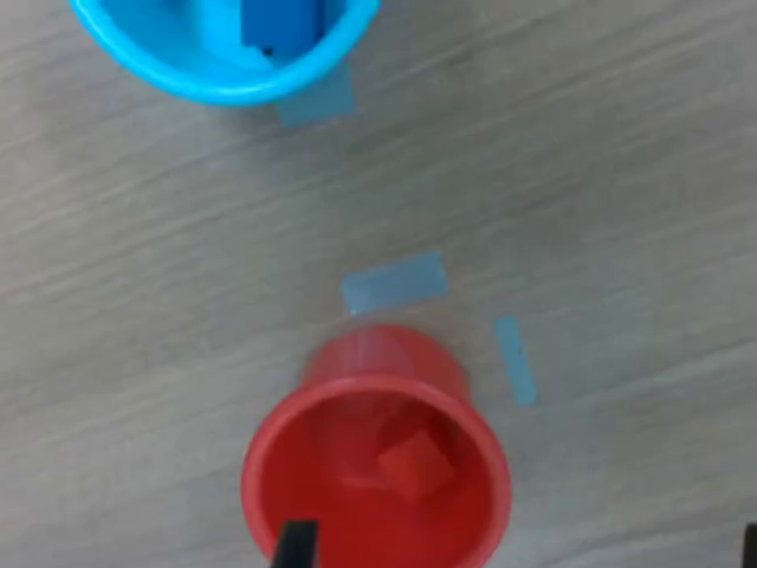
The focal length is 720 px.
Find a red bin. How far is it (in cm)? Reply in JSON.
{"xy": [376, 475], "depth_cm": 32.9}
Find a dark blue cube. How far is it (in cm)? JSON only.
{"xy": [282, 21], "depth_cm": 25.0}
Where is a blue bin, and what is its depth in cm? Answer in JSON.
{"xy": [226, 53], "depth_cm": 27.4}
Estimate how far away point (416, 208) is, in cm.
29.8
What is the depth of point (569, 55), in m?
0.277
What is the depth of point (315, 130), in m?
0.290
